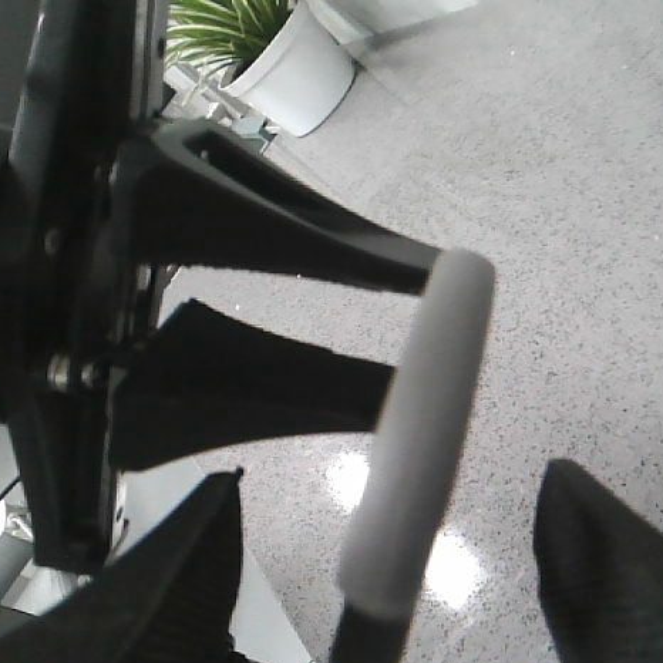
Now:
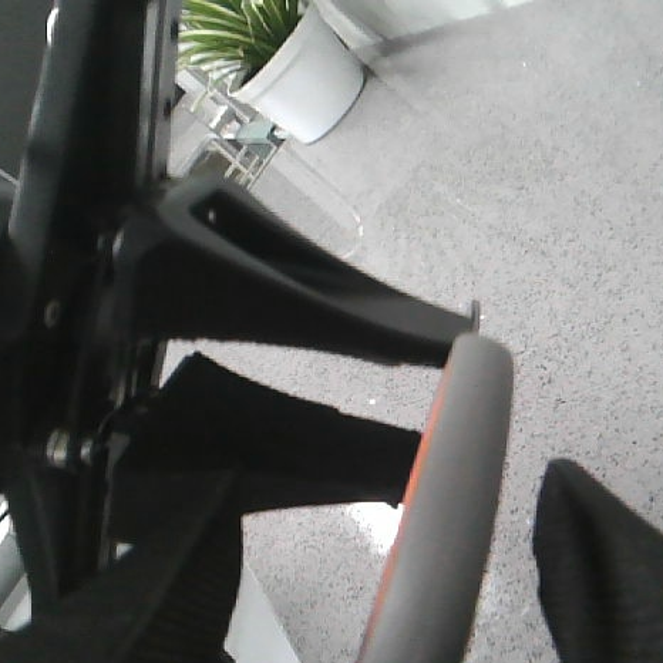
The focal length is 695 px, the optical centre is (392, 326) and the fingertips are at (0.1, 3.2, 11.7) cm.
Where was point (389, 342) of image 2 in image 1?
[377, 269]
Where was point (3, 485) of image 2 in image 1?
[5, 409]
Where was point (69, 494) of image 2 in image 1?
[70, 425]
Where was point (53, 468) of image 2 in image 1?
[55, 392]
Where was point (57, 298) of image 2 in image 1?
[56, 226]
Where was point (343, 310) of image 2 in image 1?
[334, 239]
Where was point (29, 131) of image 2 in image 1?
[28, 64]
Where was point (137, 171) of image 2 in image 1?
[132, 104]
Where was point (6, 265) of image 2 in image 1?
[7, 191]
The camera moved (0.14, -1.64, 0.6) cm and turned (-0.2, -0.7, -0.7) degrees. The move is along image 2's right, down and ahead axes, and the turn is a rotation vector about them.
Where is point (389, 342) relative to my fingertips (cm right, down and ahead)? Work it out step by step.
In image 1: (377, 269)
Lens distortion: small
With the camera's turn undone = (377, 269) rotated by (0.2, 0.7, 0.7) degrees = (386, 266)
Shift in y = 266 − 342 = -76 px
Pixels from centre = 266 − 326 = -60 px
Depth = (focal length × move down − pixels from centre × move ahead) ÷ shift = (695 × (-1.64) − (-60) × 0.6) ÷ (-76) = (-1139.8 − (-36)) ÷ (-76) = -1103.8 ÷ (-76) = 14.5 cm
Right of the camera = (x − centre x) × depth ÷ focal length = (389 − 392) × 14.5 ÷ 695 = -0.1 cm
Down from the camera = (y − centre y) × depth ÷ focal length = (342 − 326) × 14.5 ÷ 695 = 0.3 cm
From the fingertips = (right, down, depth) − fingertips = (-0.1, 0.3, 14.5) − (0.1, 3.2, 11.7) = (-0.2, -2.9, 2.8) cm
Between the fingers? no
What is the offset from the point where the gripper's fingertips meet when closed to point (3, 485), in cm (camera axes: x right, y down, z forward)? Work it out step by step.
In image 1: (5, 409)
Lens distortion: small
With the camera's turn undone = (5, 409) rotated by (0.2, 0.7, 0.7) degrees = (15, 401)
Shift in y = 401 − 485 = -84 px
Pixels from centre = 401 − 326 = 75 px
Depth = (focal length × move down − pixels from centre × move ahead) ÷ shift = (695 × (-1.64) − 75 × 0.6) ÷ (-84) = (-1139.8 − 45) ÷ (-84) = -1184.8 ÷ (-84) = 14.1 cm
Right of the camera = (x − centre x) × depth ÷ focal length = (3 − 392) × 14.1 ÷ 695 = -7.9 cm
Down from the camera = (y − centre y) × depth ÷ focal length = (485 − 326) × 14.1 ÷ 695 = 3.2 cm
From the fingertips = (right, down, depth) − fingertips = (-7.9, 3.2, 14.1) − (0.1, 3.2, 11.7) = (-8.0, 0.0, 2.4) cm
Between the fingers? no
